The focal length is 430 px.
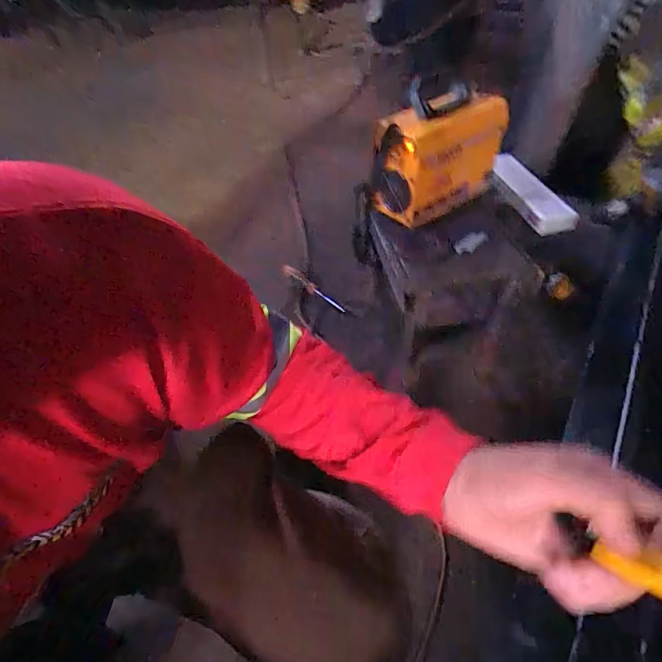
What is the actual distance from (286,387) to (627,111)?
3.719 ft

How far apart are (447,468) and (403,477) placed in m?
0.030

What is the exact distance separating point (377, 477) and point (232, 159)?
0.981 metres

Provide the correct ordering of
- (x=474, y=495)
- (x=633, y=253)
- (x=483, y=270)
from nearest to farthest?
(x=474, y=495)
(x=483, y=270)
(x=633, y=253)

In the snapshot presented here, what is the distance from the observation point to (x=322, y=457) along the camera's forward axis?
35.2 centimetres

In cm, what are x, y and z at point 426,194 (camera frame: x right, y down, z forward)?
(18.6, -26.6, 84.9)

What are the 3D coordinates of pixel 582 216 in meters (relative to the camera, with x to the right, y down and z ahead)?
(0.561, -0.256, 0.971)

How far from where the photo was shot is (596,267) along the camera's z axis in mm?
1132

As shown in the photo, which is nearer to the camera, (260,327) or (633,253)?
(260,327)

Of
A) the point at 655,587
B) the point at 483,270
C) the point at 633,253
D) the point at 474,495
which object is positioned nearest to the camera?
the point at 655,587

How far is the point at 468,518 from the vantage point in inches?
10.57

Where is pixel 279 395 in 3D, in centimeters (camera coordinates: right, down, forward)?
(-4.5, 5.5, 37.4)

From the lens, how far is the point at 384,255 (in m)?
0.983

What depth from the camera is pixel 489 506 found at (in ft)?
0.834

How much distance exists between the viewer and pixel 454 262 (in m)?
0.889

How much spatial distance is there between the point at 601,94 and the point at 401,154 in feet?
1.796

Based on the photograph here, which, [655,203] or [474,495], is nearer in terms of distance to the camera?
[474,495]

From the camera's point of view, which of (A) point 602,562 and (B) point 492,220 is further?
(B) point 492,220

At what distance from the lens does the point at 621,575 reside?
0.716 ft

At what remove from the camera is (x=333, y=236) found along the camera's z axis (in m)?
1.097

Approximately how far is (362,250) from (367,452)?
0.813 m

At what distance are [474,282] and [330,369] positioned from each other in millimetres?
626

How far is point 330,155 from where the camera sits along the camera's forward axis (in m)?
0.979
